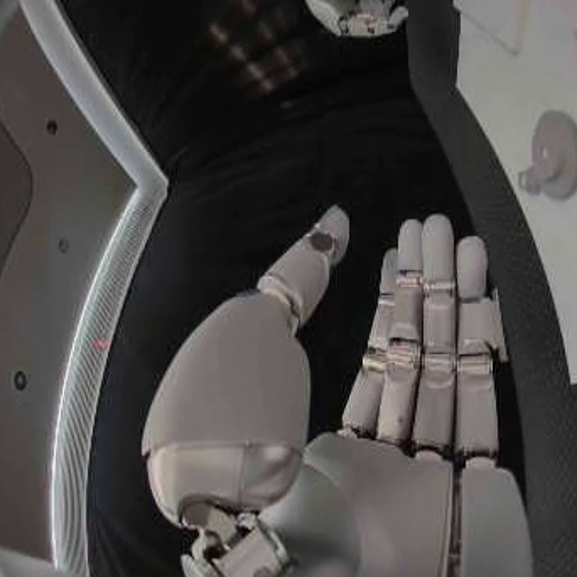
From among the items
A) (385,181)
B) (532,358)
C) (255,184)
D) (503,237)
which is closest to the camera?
(532,358)

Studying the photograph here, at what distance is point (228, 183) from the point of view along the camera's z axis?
1199 millimetres

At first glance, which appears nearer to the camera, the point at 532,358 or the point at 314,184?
the point at 532,358

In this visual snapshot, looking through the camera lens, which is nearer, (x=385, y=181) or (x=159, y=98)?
(x=385, y=181)

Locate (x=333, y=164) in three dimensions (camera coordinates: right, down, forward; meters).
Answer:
(0.178, -0.426, 0.916)

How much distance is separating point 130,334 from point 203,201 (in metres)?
0.727

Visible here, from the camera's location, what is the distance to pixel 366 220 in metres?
0.756

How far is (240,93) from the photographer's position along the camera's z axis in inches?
43.42

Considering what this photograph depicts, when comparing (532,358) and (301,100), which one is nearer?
(532,358)

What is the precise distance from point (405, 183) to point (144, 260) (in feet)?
4.928

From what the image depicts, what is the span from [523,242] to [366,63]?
1.081 meters

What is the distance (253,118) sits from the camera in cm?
122.8

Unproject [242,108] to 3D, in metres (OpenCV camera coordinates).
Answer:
(-0.292, -0.820, 1.178)

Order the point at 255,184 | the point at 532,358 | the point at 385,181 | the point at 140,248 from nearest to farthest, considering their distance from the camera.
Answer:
1. the point at 532,358
2. the point at 385,181
3. the point at 255,184
4. the point at 140,248

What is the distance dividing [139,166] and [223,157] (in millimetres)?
667

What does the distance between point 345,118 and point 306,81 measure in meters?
0.257

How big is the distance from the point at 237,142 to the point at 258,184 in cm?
43.7

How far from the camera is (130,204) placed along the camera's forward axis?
1.373 meters

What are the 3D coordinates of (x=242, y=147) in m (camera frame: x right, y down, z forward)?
(-0.294, -0.670, 1.286)

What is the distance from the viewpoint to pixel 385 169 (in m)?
0.796

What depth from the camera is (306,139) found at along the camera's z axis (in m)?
1.057

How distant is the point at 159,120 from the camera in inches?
49.74

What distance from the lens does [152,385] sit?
92.4 centimetres
